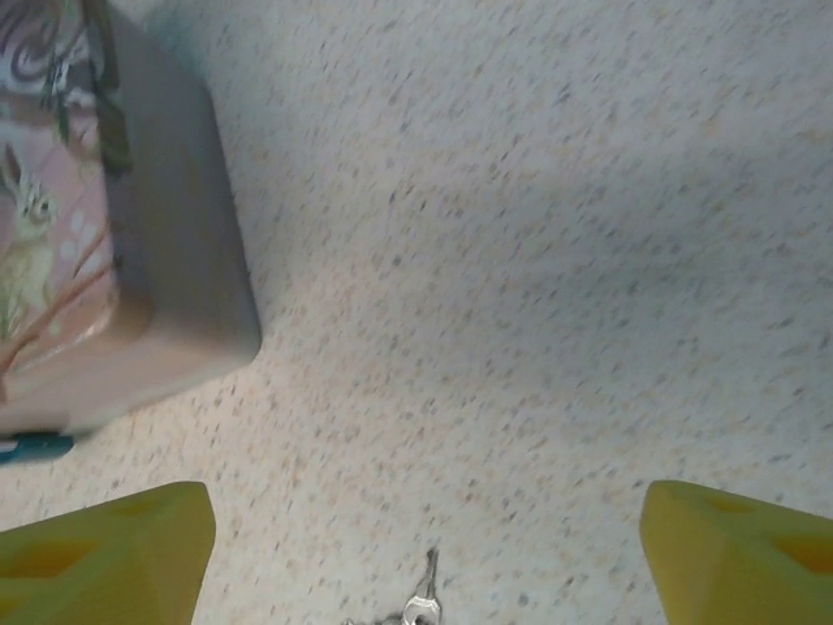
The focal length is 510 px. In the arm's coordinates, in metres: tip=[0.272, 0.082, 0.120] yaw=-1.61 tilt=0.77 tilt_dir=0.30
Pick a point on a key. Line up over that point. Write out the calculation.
Key: pixel (423, 598)
Spot straight below the gripper: (515, 477)
Gap right in the image ≈ -0.038 m
Gap up in the image ≈ -0.046 m
Image right, in the arm's axes = (cos(yaw), sin(yaw)) = (cos(-1.61), sin(-1.61)) = (-0.039, -0.999)
Image up, in the arm's axes = (-sin(yaw), cos(yaw)) = (0.999, -0.039)
Move = gap right × image right + gap up × image up = -0.038 × (-0.039, -0.999) + (-0.046) × (0.999, -0.039) = (-0.044, 0.040) m
Goal = tip + move = (0.272, 0.082) + (-0.044, 0.040) = (0.228, 0.122) m
Length of the move = √((-0.044)² + 0.040²) = 0.059 m
Lined up already (within 0.02 m)? 0.059 ≥ 0.02, so no
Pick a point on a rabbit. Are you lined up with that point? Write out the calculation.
Rabbit: pixel (27, 254)
Spot straight below the gripper: (515, 477)
Gap right in the image ≈ -0.158 m
Gap up in the image ≈ 0.080 m
Image right, in the arm's axes = (cos(yaw), sin(yaw)) = (cos(-1.61), sin(-1.61)) = (-0.039, -0.999)
Image up, in the arm's axes = (-sin(yaw), cos(yaw)) = (0.999, -0.039)
Move = gap right × image right + gap up × image up = -0.158 × (-0.039, -0.999) + 0.080 × (0.999, -0.039) = (0.086, 0.155) m
Goal = tip + move = (0.272, 0.082) + (0.086, 0.155) = (0.358, 0.237) m
Length of the move = √(0.086² + 0.155²) = 0.177 m
Lined up (within 0.02 m)? 0.177 ≥ 0.02, so no
